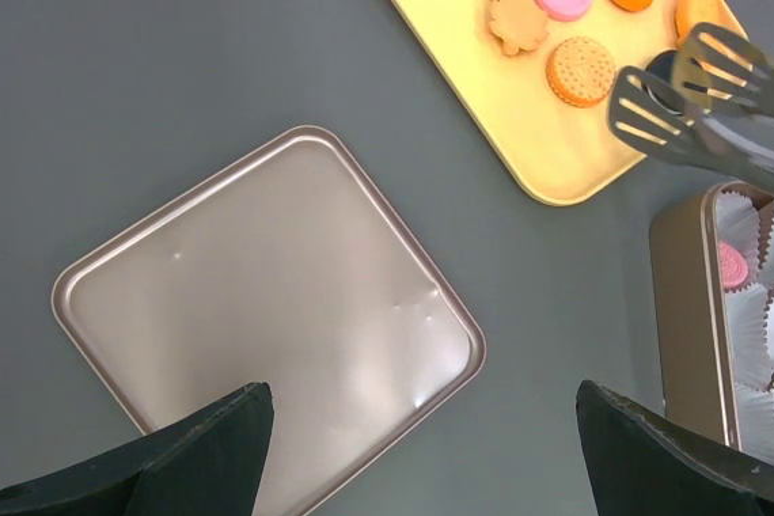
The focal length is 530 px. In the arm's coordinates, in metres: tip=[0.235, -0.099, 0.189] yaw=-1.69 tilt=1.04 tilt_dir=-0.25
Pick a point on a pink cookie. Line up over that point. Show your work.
Pink cookie: at (733, 265)
Going straight down, the gripper lands at: (362, 402)
Offset right in the picture: about 0.239 m
Offset up in the picture: about 0.090 m
Picture right, in the arm's axes = (cos(yaw), sin(yaw)) = (cos(-1.69), sin(-1.69)) = (-0.119, -0.993)
Picture up, in the arm's axes = (-sin(yaw), cos(yaw)) = (0.993, -0.119)
Move = offset right * picture right + offset up * picture up = 0.239 * (-0.119, -0.993) + 0.090 * (0.993, -0.119) = (0.061, -0.248) m
Target = tip + move = (0.235, -0.099) + (0.061, -0.248) = (0.296, -0.347) m
Distance to move = sqrt(0.061^2 + (-0.248)^2) = 0.255 m
Lined up before moving (within 0.02 m)? 0.255 >= 0.02, so no
